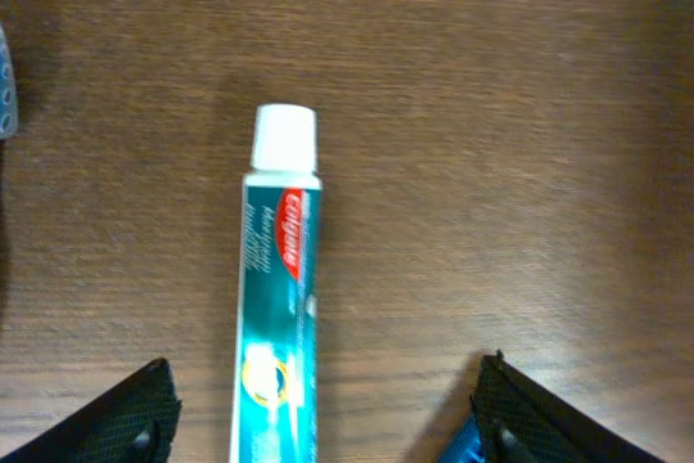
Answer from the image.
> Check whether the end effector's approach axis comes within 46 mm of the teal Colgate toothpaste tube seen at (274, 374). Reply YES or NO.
YES
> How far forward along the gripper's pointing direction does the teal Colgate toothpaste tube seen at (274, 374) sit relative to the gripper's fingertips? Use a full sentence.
Projected onto the approach axis, the distance from the fingertips to the teal Colgate toothpaste tube seen at (274, 374) comes to 1.7 cm.
